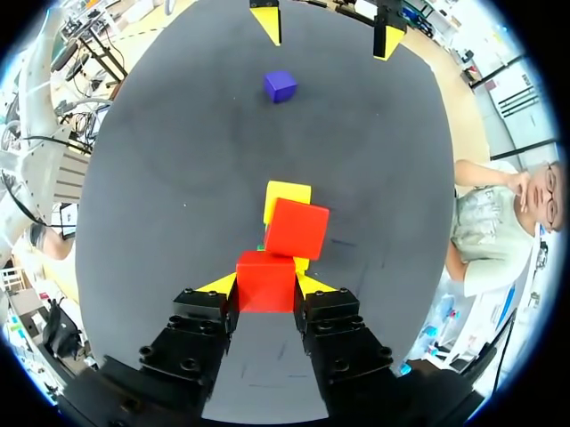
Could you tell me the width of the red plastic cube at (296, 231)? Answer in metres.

0.030 m

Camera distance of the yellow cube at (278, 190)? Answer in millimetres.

129 mm

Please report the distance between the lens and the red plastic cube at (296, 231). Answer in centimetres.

9.8 cm

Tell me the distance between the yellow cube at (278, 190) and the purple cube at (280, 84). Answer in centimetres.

15.7 cm

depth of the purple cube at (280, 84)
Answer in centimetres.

19.7 cm

